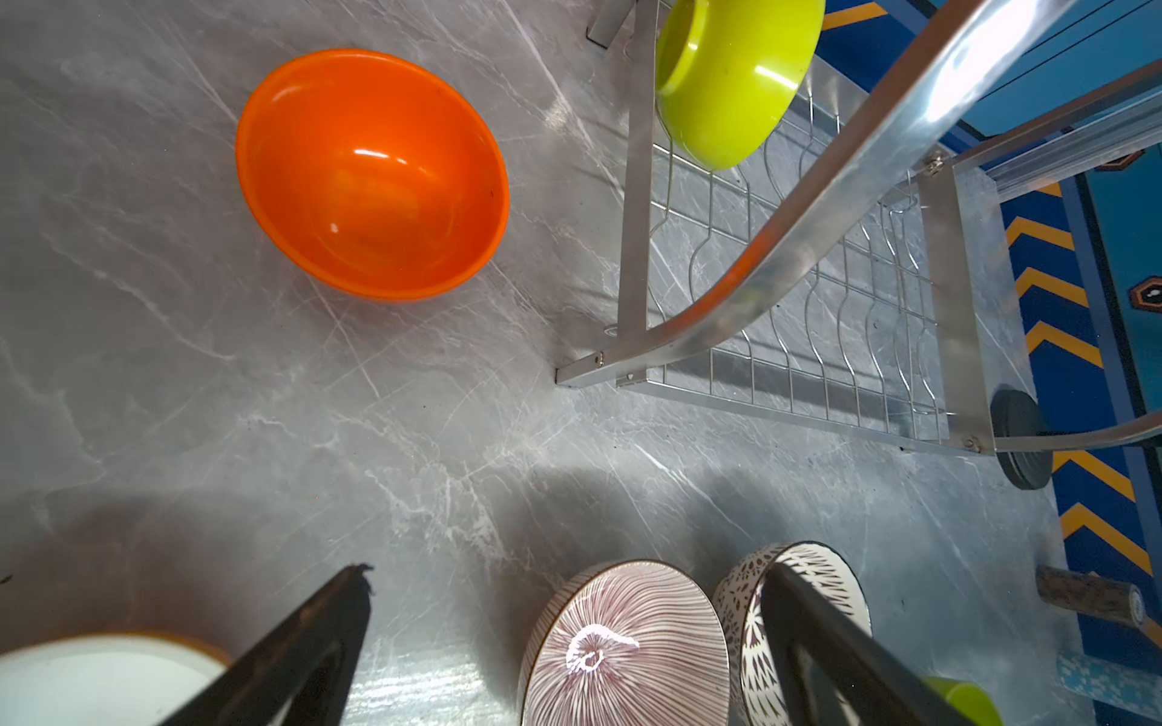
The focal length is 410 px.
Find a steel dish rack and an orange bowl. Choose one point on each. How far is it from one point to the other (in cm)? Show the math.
Steel dish rack: pixel (810, 238), depth ≈ 11.9 cm
Orange bowl: pixel (372, 177), depth ≈ 20.9 cm
Gap in the image plane ≈ 18.0 cm
Depth gap = 20.9 − 11.9 = 9.0 cm
Straight-line distance = √(gap in the image plane² + depth gap²) = √(18.0² + 9.0²) = 20.1 cm
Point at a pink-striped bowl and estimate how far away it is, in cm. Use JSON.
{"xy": [627, 648], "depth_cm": 23.2}
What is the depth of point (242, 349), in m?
0.194
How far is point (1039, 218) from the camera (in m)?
0.633
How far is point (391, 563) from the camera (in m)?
0.205
